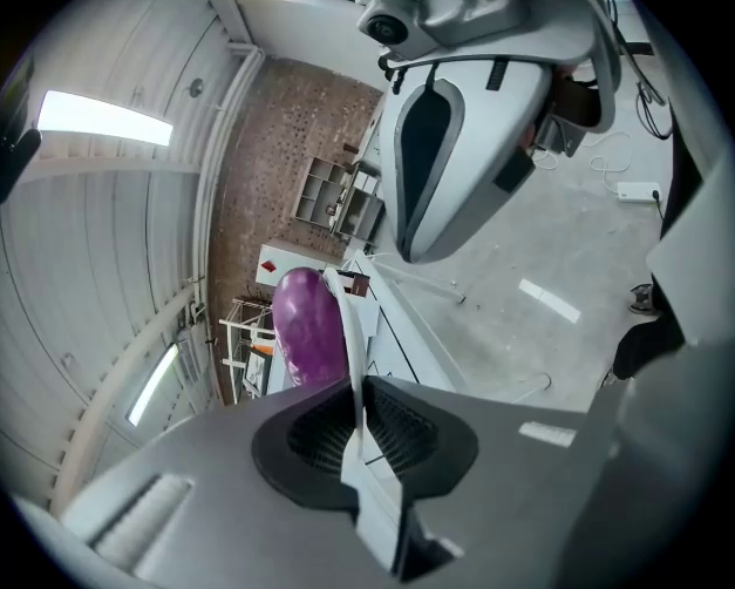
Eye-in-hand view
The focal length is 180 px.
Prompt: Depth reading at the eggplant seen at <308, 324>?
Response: 0.11 m

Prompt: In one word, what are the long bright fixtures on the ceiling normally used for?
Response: Lighting

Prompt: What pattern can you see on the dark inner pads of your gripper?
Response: A fine grid-like texture

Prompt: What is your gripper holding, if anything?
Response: My gripper is holding the edge of a thin white object, which looks like a plate seen edge-on.

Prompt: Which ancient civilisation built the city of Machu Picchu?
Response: Machu Picchu was built by the Inca civilisation in the 15th century.

